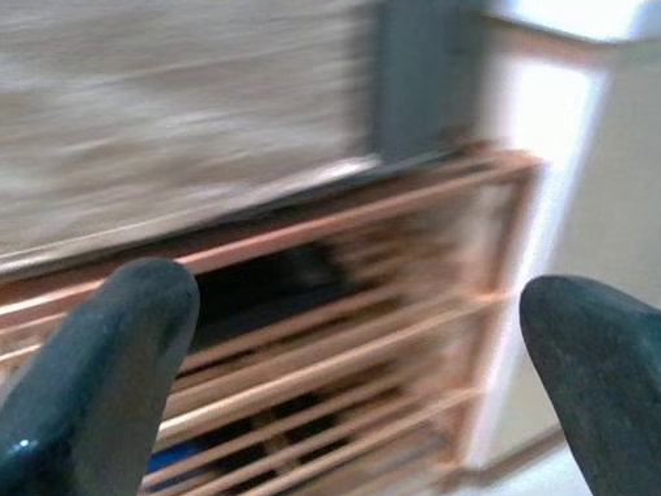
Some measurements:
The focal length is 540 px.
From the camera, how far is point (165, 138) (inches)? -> 13.4 in.
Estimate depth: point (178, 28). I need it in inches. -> 12.2 in.
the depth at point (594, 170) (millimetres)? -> 556 mm.
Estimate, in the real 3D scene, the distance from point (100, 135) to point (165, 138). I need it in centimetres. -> 4.0 cm.
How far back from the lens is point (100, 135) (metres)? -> 0.319 m.
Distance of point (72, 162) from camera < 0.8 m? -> Yes.
